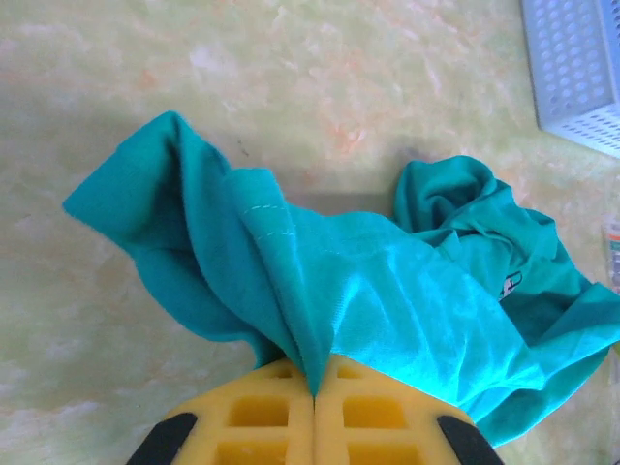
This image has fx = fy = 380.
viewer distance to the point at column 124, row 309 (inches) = 8
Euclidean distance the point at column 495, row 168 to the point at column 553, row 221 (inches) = 5
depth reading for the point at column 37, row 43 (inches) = 8
